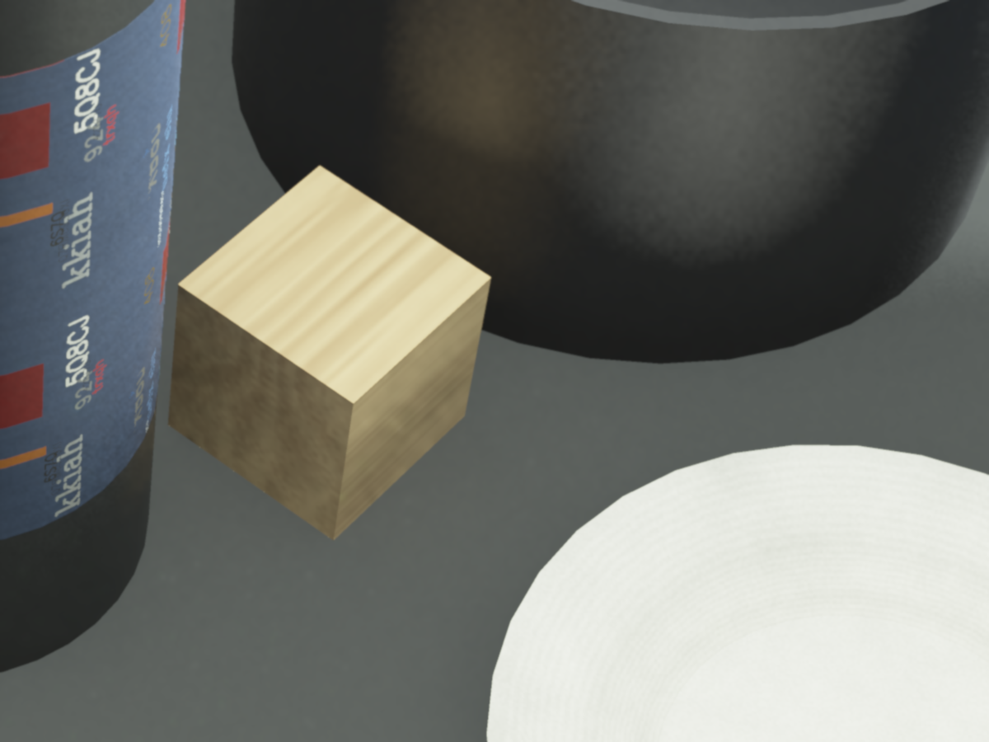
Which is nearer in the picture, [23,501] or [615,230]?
[23,501]

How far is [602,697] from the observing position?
1.819 ft

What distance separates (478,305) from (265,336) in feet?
0.141

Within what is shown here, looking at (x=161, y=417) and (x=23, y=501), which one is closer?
(x=23, y=501)

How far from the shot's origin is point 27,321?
0.483 m

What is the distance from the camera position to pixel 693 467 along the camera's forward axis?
58.4cm

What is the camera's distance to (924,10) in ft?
1.825

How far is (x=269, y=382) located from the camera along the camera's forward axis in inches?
22.20

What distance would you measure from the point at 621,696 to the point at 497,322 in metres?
0.093

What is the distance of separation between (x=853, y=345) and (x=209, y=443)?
13.5cm

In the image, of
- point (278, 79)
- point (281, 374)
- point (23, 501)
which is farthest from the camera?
point (278, 79)

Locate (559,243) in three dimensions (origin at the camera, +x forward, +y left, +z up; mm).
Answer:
(594, -12, 24)

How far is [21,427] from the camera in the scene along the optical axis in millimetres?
503

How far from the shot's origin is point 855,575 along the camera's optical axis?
583 millimetres

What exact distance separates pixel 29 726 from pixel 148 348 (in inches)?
2.97

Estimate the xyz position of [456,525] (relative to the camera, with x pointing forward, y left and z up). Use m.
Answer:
(0.588, 0.007, -0.029)

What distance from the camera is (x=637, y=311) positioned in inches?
23.91

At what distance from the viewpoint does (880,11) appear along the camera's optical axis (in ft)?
1.818

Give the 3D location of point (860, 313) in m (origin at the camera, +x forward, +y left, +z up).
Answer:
(0.633, -0.075, 0.012)

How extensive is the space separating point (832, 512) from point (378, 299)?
96 mm

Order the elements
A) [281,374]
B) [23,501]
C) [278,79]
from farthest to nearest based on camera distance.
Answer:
[278,79]
[281,374]
[23,501]
